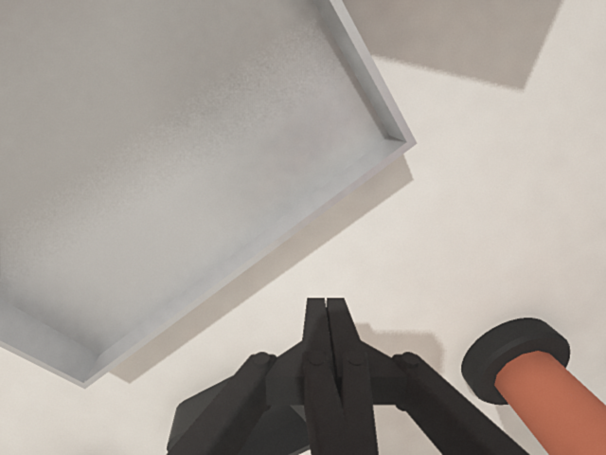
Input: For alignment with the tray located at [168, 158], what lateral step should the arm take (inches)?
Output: Left 3.1 inches.
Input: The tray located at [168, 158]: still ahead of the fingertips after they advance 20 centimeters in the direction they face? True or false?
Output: False.
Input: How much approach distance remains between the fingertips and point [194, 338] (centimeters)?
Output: 7.6 centimeters.
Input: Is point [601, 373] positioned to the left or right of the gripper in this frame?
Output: Right.
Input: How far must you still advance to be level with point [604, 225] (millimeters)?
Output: 111 millimeters.
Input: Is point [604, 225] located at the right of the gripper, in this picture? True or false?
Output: True.
